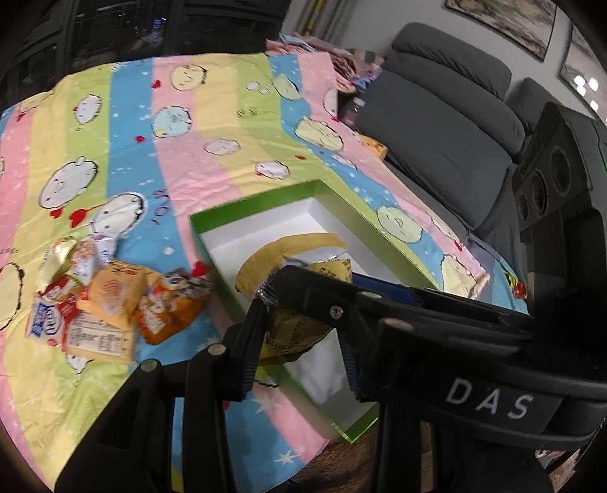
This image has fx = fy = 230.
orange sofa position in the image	Not found.
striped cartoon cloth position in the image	column 190, row 133
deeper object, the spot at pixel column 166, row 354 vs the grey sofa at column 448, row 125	The grey sofa at column 448, row 125.
